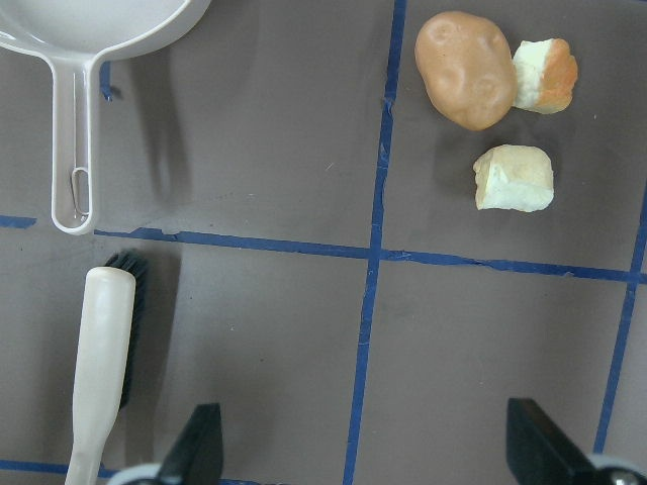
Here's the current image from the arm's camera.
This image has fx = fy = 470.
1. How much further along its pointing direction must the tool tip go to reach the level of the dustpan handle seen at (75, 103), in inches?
7.7 inches
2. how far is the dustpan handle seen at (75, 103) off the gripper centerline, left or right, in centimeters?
19.3 centimeters left
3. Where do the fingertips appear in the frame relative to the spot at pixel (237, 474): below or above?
above
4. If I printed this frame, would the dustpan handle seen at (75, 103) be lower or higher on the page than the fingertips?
higher
